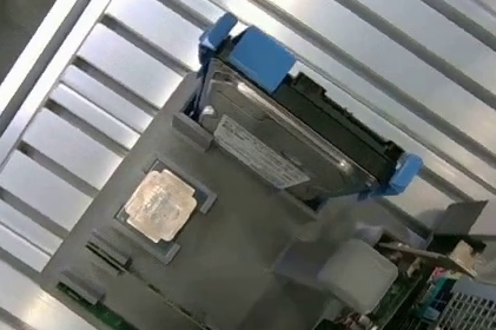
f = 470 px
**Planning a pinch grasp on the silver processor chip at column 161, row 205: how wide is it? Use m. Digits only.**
0.044

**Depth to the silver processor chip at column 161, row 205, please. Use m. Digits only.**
0.344

